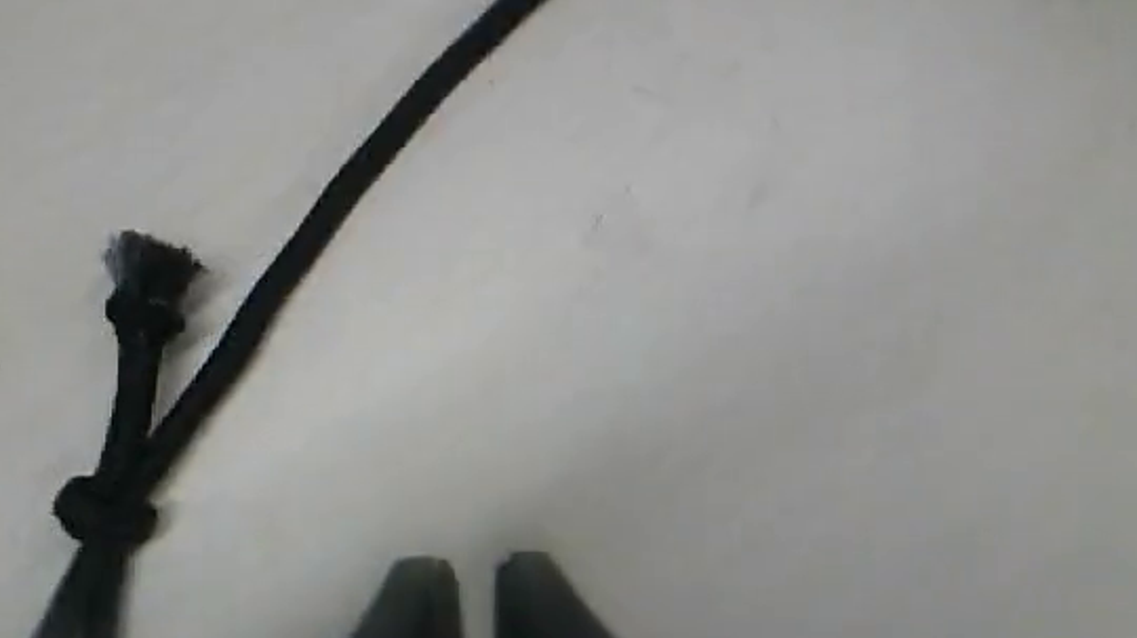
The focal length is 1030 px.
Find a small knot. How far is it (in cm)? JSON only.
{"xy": [89, 514], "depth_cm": 22.2}
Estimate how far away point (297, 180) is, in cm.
24.5
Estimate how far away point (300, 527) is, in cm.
23.4
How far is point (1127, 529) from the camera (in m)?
0.24
